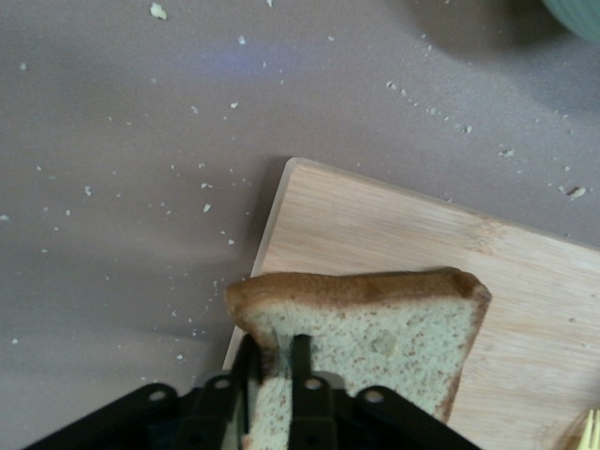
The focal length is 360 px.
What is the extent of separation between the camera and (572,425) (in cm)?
23.2

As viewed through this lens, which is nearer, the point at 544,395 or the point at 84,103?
the point at 84,103

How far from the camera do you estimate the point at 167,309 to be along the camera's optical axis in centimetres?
17.2

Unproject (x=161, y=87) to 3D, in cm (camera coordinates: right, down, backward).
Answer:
(-5.4, -5.3, -13.8)

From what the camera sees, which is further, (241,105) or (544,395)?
(544,395)

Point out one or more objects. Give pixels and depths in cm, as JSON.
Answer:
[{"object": "bread", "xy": [375, 342], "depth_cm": 15.5}]

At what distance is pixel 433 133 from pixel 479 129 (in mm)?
23

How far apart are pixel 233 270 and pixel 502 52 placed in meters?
0.153

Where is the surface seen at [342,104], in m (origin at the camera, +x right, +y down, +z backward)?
(0.017, -0.051, -0.152)

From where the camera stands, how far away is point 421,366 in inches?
6.43

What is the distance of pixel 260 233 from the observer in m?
0.166

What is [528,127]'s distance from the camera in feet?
0.554

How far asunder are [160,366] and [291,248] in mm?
94

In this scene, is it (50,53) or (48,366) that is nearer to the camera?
(50,53)

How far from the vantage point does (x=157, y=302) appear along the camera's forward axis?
0.170m

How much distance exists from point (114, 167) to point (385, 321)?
0.128m

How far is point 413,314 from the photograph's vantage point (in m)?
0.153

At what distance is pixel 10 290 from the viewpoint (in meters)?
0.156
